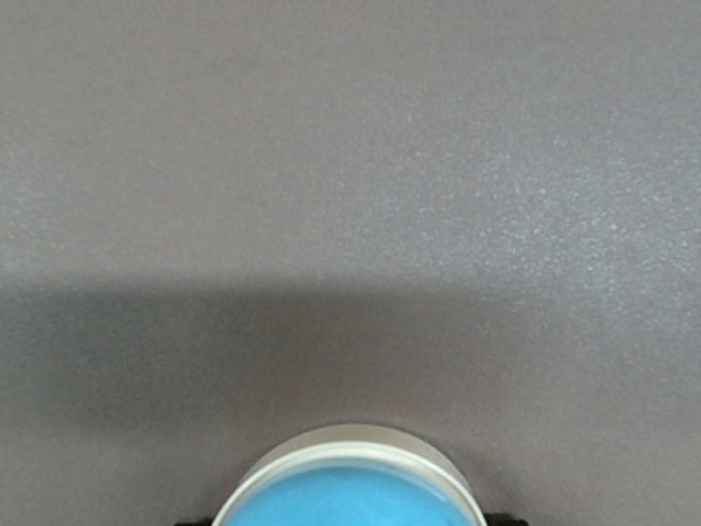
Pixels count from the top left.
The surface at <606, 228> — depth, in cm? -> 15.1 centimeters
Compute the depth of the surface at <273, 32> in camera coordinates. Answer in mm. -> 158 millimeters
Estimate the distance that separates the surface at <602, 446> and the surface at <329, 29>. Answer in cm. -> 10.6 centimeters
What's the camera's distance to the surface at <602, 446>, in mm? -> 149 millimeters
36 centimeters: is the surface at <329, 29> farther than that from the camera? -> No
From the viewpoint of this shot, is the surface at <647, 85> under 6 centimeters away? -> No
